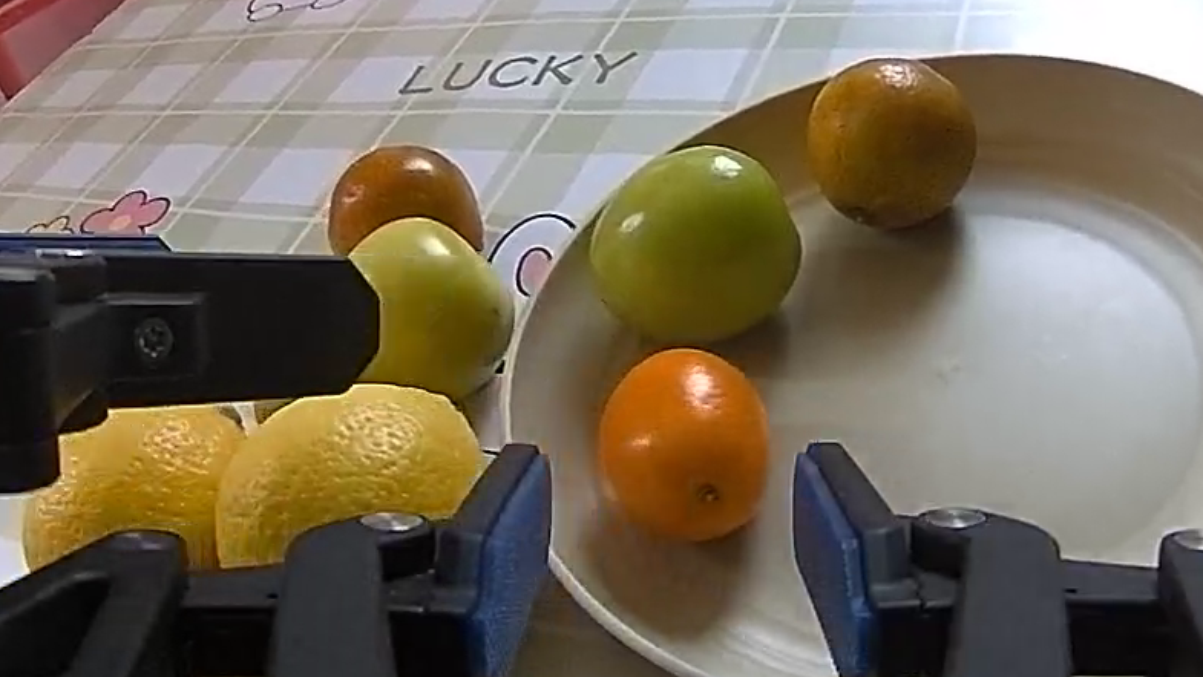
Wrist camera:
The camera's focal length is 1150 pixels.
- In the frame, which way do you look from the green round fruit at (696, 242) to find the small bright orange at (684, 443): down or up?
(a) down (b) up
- (a) down
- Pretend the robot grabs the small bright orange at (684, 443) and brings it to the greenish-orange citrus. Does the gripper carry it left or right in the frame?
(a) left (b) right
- (b) right
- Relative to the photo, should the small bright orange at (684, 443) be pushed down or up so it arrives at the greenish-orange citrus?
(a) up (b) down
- (a) up
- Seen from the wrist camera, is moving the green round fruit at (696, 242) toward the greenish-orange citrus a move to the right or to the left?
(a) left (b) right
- (b) right
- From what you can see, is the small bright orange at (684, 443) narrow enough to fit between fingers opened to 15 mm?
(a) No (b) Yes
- (a) No
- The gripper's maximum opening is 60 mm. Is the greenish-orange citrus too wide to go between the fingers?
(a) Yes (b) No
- (b) No
